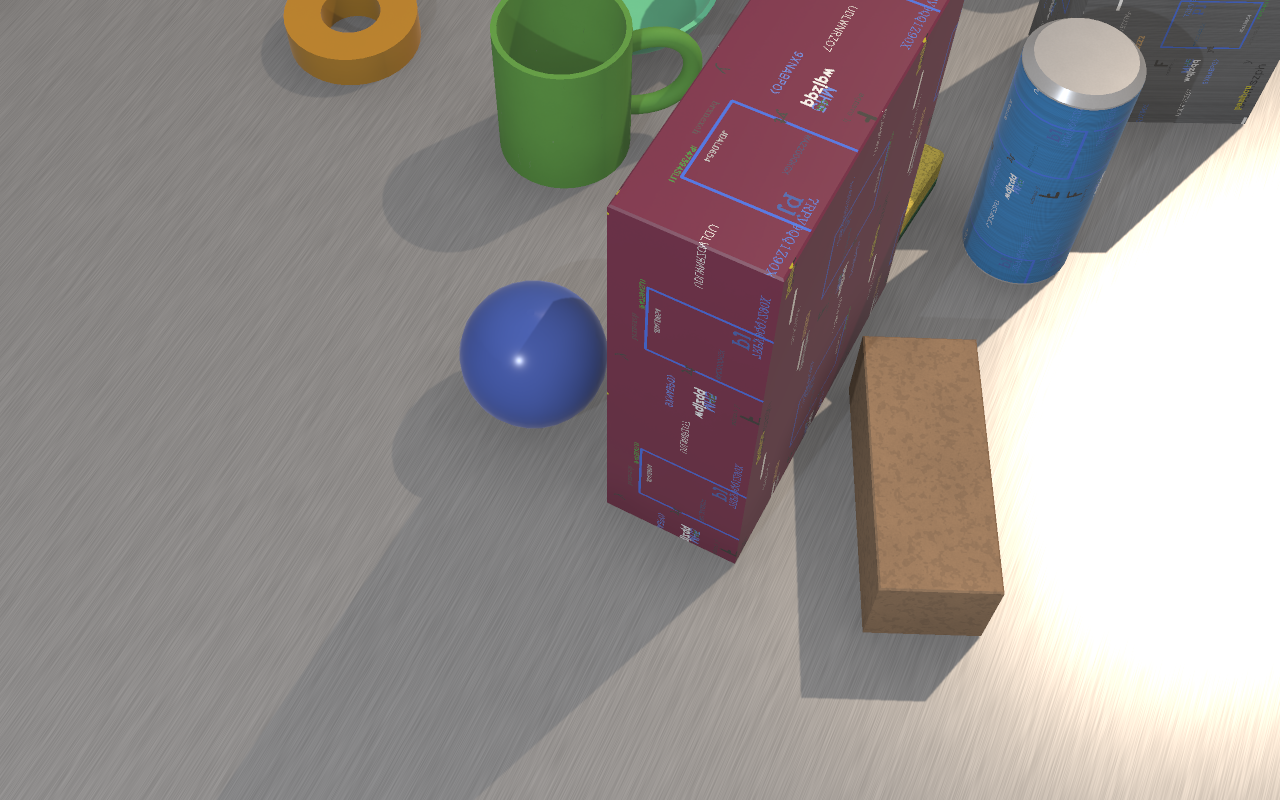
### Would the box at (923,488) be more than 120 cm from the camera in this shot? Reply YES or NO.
NO

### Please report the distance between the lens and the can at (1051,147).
64.6 cm

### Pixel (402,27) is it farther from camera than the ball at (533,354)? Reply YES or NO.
YES

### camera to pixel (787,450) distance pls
65.3 cm

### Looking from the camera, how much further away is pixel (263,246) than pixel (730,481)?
14.4 cm

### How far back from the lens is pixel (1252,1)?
71.7 cm

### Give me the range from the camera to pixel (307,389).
69.5 cm

